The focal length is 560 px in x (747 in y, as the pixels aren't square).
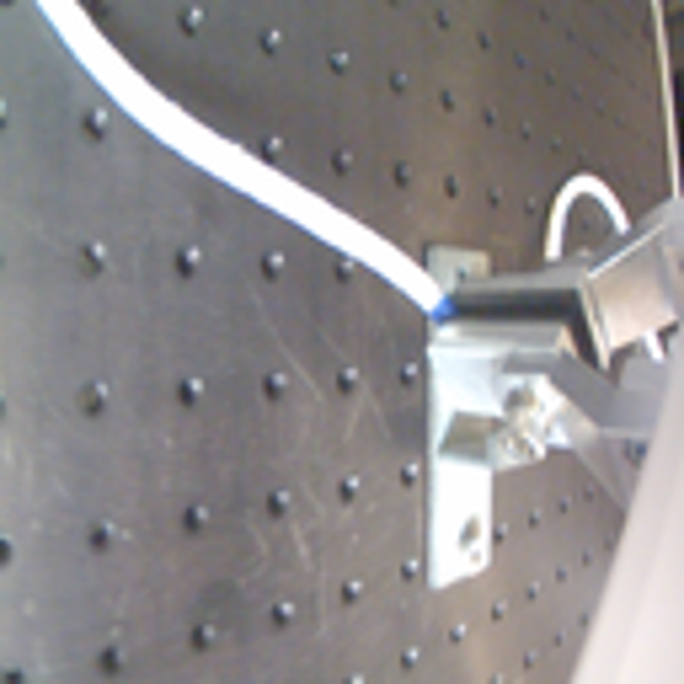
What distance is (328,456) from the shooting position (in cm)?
16.3

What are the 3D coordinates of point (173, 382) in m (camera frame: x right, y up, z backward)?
(-0.041, -0.008, -0.136)

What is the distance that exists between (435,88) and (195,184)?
9.8 cm

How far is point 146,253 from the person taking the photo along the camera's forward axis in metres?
0.132

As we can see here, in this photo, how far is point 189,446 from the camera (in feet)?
0.452

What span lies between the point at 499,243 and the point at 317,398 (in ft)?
0.315

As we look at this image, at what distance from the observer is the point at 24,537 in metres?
0.112

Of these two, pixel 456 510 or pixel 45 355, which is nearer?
pixel 45 355

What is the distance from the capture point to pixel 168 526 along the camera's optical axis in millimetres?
134

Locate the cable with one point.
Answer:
(243,168)

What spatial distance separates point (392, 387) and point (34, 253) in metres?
0.110

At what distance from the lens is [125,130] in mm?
128

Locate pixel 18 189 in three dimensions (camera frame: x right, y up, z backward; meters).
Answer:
(-0.073, 0.026, -0.113)

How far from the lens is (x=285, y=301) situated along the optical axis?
0.155 meters

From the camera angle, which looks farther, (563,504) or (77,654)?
(563,504)

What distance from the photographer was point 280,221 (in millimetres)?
154

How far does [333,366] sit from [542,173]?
130 mm

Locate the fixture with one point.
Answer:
(499, 446)
